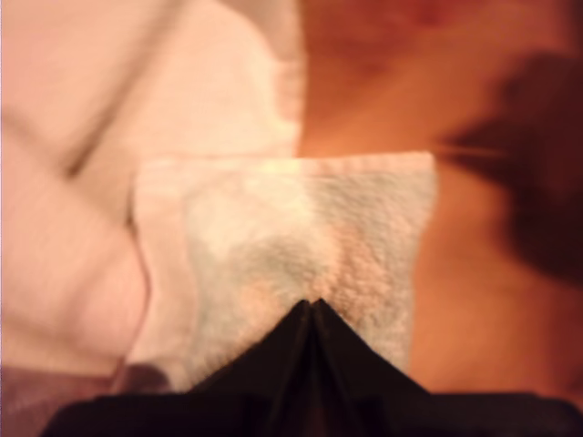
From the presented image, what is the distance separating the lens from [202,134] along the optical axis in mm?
136

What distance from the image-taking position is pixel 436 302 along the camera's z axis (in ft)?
0.480

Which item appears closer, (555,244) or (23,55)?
(23,55)

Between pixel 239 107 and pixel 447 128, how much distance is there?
0.081m

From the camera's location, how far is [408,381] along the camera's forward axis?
0.273 ft

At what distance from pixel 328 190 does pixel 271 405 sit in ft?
0.267

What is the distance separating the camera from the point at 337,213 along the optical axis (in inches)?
5.49

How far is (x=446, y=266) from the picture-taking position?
150mm

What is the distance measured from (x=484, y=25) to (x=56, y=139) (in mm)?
171

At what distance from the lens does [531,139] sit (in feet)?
0.561

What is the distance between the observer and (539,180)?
0.168m

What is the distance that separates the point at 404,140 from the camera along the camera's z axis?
0.511 feet

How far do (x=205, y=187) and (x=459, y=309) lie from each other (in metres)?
0.099

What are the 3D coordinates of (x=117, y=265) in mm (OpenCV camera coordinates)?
(-55, 12, 123)

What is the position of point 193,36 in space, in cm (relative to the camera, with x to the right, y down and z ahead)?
(-3.6, -6.4, 14.0)

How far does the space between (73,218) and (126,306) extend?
0.030 meters

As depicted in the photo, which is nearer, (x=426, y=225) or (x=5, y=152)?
(x=5, y=152)

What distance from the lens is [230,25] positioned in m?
0.145

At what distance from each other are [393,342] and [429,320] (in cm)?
1.7

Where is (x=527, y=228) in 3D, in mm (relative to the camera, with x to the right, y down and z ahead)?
(89, 1, 163)
